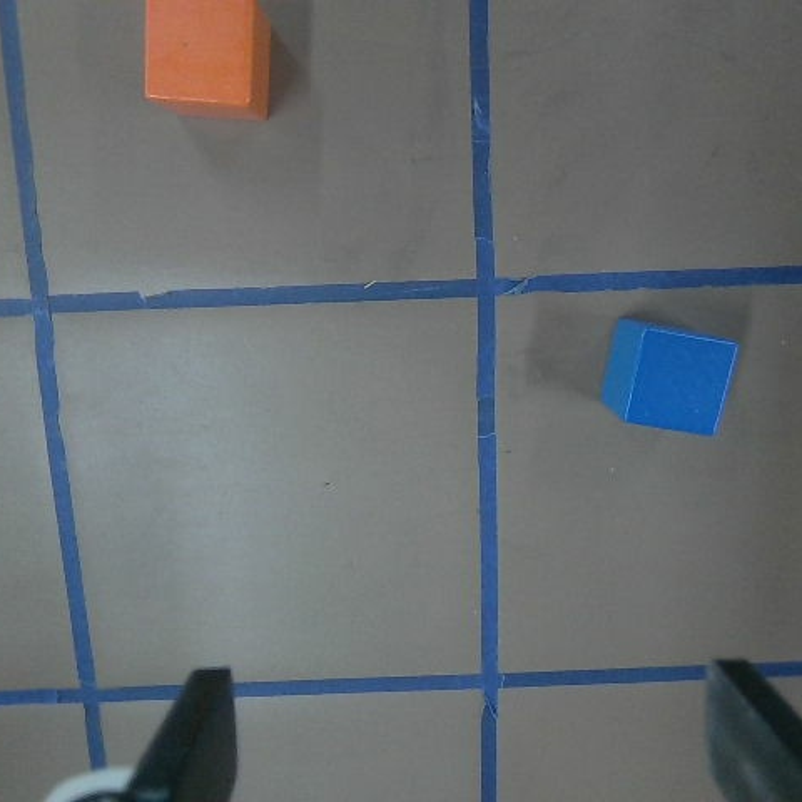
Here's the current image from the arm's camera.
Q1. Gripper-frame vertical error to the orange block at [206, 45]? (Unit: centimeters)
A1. up by 20.3

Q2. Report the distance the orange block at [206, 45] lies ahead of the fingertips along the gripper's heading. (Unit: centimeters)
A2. 21.6

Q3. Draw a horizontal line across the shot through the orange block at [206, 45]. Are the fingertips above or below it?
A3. below

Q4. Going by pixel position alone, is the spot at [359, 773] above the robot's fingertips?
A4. no

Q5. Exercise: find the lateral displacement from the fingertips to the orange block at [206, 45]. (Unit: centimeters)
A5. left by 10.6

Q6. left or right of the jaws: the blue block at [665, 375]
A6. right

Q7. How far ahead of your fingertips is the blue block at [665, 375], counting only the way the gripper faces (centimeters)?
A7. 23.1

